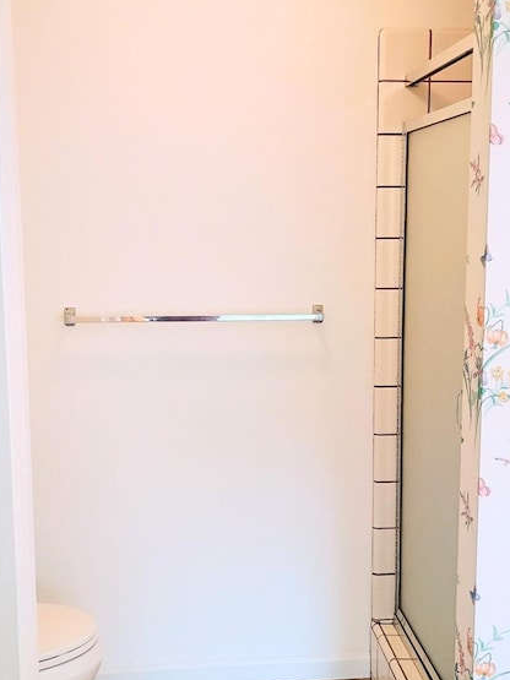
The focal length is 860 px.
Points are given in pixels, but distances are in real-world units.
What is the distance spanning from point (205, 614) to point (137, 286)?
1066 mm

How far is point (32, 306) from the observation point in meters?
2.57

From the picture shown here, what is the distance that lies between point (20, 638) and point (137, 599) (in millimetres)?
1195

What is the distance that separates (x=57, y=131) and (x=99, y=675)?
168 cm

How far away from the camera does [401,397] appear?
2687 millimetres

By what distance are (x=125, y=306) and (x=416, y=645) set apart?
4.40 feet

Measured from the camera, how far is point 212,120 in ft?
8.37

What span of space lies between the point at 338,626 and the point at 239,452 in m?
0.68

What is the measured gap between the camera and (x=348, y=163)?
2.60 m

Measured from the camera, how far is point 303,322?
2.65 metres

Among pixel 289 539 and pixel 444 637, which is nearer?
pixel 444 637

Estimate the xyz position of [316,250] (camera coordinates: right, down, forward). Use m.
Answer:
(0.19, -0.27, 2.63)

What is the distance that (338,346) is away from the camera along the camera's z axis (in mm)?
2666

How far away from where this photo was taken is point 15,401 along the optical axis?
60.4 inches

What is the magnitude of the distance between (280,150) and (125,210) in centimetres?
50

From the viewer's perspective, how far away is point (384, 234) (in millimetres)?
2627

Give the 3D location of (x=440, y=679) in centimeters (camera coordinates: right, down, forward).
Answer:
(50, 92, 230)

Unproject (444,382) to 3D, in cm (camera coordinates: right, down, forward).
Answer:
(51, 12, 228)

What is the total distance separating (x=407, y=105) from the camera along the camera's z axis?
2.57 metres
